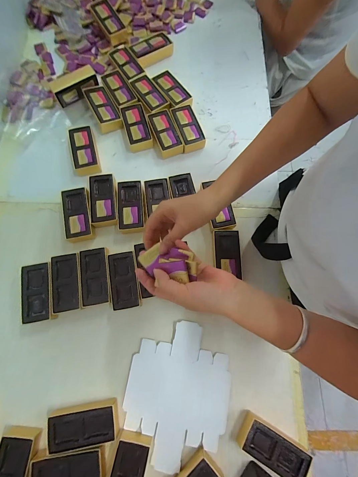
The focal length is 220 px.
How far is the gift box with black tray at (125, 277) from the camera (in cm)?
46.2
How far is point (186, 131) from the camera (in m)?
0.542
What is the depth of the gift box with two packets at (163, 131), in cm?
55.2
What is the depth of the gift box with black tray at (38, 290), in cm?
44.7
